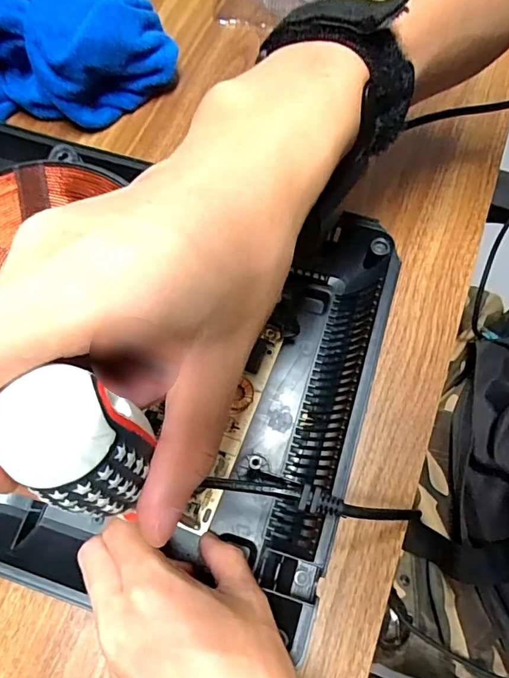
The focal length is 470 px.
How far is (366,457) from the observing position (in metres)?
0.32

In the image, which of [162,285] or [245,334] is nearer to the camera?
[162,285]

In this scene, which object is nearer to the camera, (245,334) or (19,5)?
(245,334)

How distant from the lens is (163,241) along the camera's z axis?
4.99 inches

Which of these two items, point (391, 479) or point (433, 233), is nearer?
point (391, 479)

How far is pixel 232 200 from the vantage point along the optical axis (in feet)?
0.49

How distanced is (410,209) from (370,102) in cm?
22.6

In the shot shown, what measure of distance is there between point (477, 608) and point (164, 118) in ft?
1.70

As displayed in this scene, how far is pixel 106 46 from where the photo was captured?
0.38 m

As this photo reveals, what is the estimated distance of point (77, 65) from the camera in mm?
377

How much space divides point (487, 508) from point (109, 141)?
472mm

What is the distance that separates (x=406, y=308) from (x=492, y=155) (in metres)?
0.17

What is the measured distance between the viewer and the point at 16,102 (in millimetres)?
418

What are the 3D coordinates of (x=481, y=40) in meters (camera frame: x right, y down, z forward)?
(0.107, -0.139, 0.241)

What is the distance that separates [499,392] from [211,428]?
0.42 metres

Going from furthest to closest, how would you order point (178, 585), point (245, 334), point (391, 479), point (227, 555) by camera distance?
1. point (391, 479)
2. point (227, 555)
3. point (178, 585)
4. point (245, 334)

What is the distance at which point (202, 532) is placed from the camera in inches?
10.72

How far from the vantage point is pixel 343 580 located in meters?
0.29

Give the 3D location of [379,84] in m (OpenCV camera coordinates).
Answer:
(0.046, -0.093, 0.188)

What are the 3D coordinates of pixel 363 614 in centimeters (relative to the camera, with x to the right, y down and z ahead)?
(6.8, 17.2, 27.9)

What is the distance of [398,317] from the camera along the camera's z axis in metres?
0.36

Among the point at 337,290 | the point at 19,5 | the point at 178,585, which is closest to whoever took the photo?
the point at 178,585

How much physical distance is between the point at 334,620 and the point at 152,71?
0.44 m
